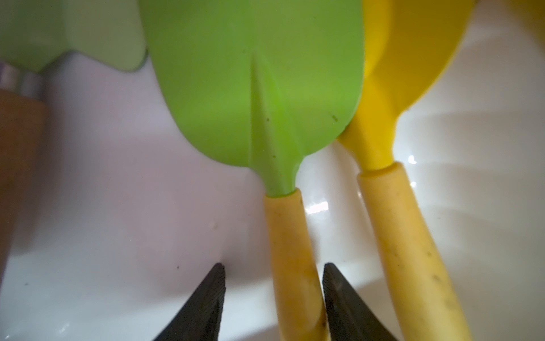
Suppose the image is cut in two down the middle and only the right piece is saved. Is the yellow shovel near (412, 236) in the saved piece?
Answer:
Yes
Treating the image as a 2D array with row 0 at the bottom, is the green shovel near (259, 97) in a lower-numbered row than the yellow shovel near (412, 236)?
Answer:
No
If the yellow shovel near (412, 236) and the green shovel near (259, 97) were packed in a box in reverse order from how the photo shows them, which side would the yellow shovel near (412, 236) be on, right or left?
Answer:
Left
